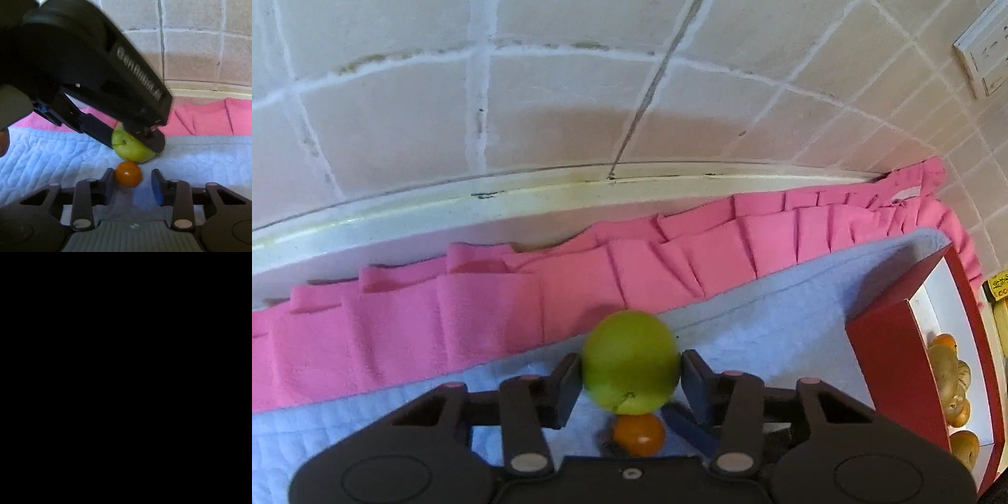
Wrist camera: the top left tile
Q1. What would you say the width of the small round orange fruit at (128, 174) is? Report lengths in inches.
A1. It's about 0.9in across.

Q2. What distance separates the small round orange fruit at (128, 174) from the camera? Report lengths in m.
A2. Estimated at 0.151m.

